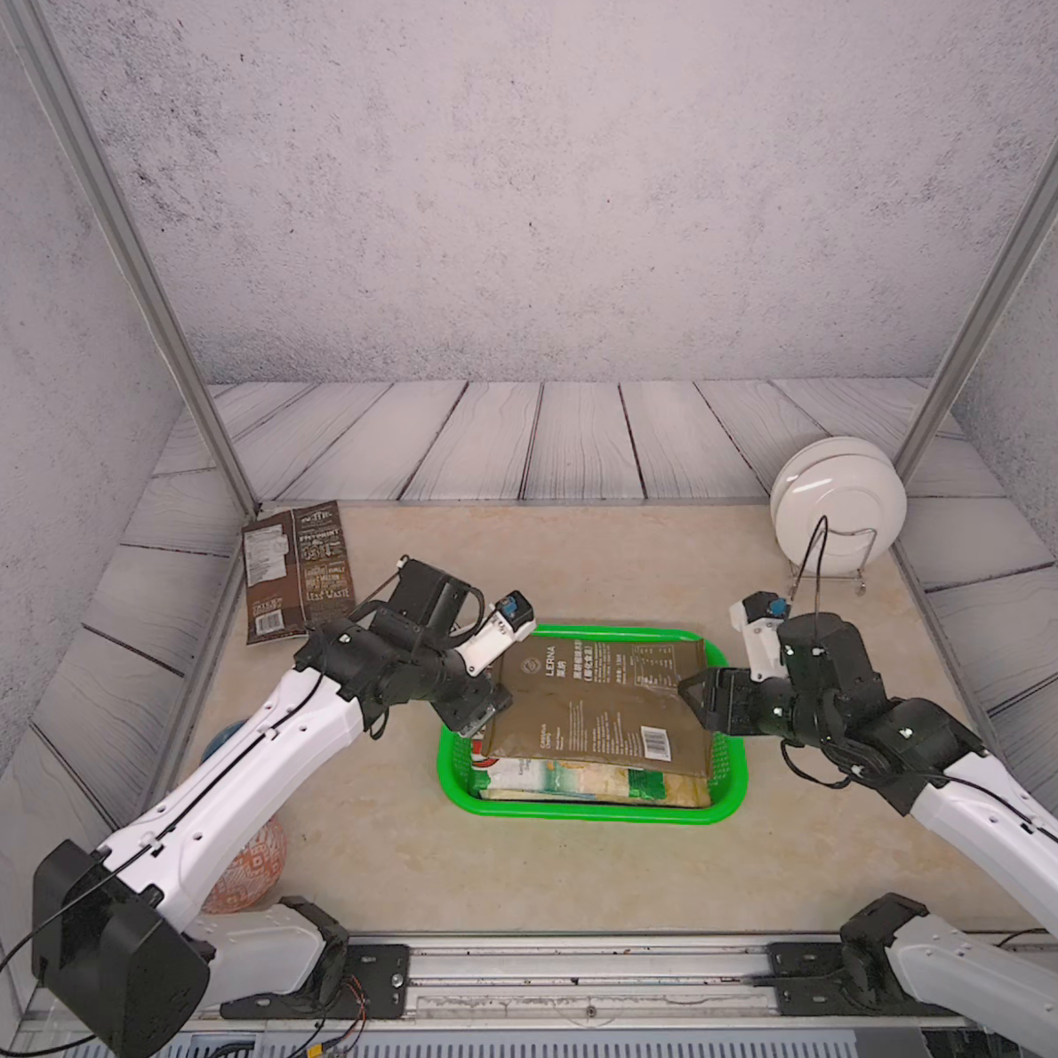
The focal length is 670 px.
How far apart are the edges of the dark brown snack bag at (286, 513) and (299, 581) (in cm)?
15.6
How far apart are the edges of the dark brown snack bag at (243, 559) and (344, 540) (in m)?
0.168
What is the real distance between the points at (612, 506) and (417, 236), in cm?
56.7
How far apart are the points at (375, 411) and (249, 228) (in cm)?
32.2
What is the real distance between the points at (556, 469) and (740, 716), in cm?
64.6
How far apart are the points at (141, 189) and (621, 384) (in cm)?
70.9
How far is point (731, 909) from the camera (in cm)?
80.1
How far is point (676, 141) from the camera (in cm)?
82.3
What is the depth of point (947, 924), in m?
0.629
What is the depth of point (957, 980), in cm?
56.9
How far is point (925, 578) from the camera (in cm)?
117.0
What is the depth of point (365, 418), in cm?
112.8
